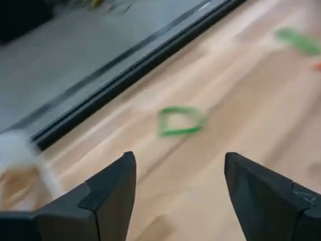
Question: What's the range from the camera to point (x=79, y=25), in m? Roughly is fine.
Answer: It's roughly 2.15 m from the lens.

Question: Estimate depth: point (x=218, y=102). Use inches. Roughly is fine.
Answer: Roughly 14 in from the viewpoint.

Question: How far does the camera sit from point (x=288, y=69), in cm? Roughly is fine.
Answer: I'd estimate 36 cm.

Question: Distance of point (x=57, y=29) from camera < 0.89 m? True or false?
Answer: False.

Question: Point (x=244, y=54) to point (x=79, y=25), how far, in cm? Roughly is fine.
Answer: Looks like 211 cm.

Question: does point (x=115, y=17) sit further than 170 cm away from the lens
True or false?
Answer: True.

